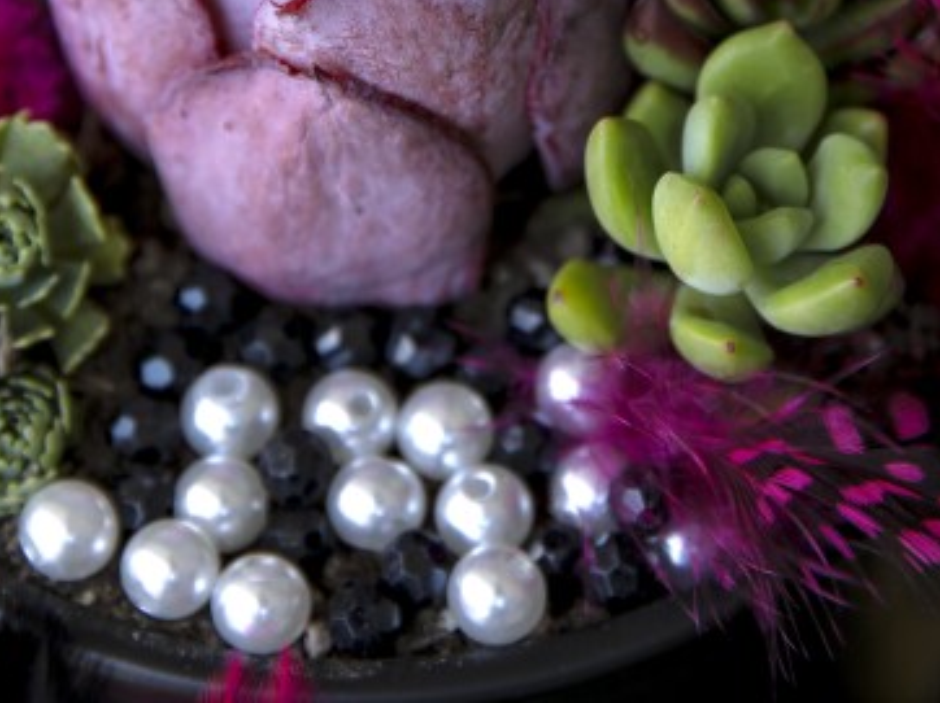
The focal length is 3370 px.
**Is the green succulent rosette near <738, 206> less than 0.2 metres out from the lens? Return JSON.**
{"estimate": false}

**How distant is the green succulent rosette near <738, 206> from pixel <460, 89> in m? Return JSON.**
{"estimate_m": 0.028}

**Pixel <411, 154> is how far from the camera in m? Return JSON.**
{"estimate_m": 0.311}

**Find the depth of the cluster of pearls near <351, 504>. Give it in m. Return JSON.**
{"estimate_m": 0.320}

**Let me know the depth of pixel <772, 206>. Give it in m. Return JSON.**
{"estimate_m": 0.312}

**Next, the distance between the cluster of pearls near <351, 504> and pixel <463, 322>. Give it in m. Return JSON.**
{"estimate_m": 0.023}

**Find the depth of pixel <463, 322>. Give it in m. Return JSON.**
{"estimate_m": 0.333}

